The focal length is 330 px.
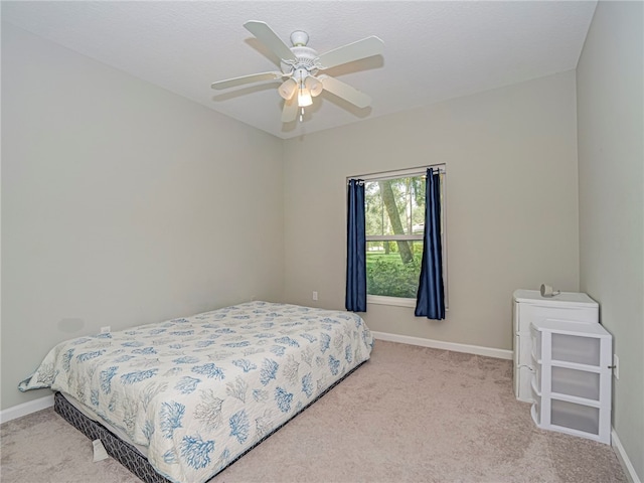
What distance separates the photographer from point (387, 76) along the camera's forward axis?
9.81 ft

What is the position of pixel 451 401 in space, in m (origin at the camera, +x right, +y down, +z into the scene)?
(0.92, 1.14, 2.38)

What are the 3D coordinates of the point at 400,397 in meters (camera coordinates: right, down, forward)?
(0.58, 1.15, 2.44)

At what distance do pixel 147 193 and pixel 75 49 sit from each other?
46.1 inches

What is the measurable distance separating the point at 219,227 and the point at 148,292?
1.04m

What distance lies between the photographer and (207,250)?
11.8ft

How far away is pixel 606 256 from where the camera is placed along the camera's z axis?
2.02 metres

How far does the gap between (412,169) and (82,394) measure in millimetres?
3456

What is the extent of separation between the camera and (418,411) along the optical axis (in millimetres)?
2258

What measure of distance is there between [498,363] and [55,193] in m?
3.93

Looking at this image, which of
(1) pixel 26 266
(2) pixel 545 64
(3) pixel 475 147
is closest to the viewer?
(1) pixel 26 266

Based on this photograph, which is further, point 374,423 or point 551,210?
point 551,210

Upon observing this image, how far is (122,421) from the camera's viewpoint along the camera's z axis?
171 cm

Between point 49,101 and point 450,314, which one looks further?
point 450,314

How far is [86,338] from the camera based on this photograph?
7.92 feet

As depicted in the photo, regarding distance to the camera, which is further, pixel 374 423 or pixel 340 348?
pixel 340 348

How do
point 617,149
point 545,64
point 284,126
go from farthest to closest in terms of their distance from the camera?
point 284,126 → point 545,64 → point 617,149

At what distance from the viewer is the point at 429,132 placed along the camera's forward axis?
360 centimetres

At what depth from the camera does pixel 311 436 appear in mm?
1977

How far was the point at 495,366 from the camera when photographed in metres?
3.02

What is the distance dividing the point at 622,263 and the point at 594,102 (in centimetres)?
125

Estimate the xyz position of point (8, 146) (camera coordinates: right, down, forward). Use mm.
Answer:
(-2069, -628, 2199)

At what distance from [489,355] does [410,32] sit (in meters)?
2.94
